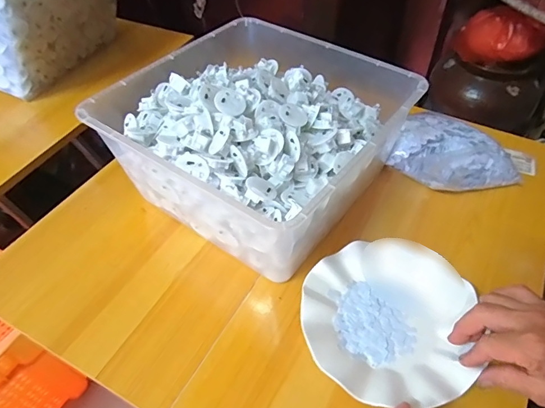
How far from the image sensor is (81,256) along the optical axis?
1.593ft

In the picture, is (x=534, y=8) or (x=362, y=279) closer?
(x=362, y=279)

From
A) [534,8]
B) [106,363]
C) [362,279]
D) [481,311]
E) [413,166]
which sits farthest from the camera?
[534,8]

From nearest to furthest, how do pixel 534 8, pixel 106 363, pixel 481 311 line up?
pixel 481 311, pixel 106 363, pixel 534 8

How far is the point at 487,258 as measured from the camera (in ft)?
1.575

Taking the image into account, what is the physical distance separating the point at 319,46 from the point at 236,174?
0.256 m

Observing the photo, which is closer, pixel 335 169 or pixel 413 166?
pixel 335 169

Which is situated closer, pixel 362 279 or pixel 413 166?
pixel 362 279

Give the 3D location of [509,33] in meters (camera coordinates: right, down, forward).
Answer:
(0.594, -0.426, 0.997)

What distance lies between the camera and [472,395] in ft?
1.201

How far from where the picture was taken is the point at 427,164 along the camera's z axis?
54.3 centimetres

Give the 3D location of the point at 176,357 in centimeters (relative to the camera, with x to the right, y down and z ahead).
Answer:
(-9.7, 15.6, 41.2)

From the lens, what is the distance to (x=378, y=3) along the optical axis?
1214 mm

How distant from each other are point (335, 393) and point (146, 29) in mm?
850

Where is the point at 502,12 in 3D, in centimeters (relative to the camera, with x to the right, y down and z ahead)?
(58.1, -48.3, 100.9)

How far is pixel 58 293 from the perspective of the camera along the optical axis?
0.452m

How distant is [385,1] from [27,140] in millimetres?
1018

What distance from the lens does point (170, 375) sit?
397 millimetres

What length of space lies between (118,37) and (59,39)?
183mm

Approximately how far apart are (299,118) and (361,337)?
243 mm

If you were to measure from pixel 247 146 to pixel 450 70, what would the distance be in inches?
38.11

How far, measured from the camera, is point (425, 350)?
0.398m

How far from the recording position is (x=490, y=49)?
3.309 feet
